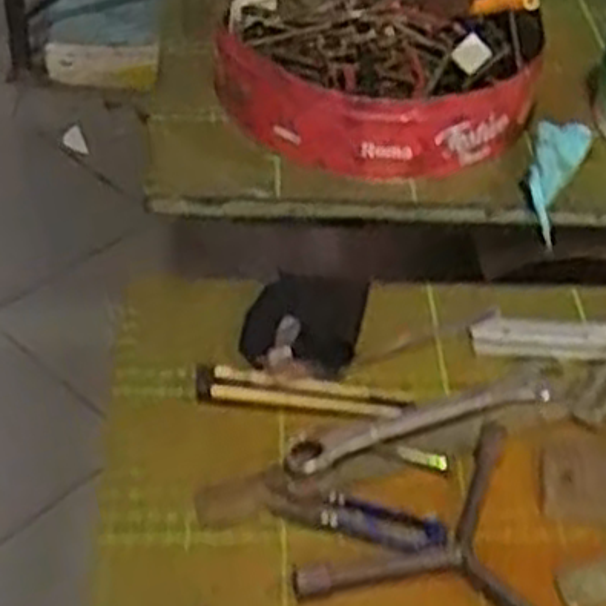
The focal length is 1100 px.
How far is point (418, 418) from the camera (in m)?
0.650
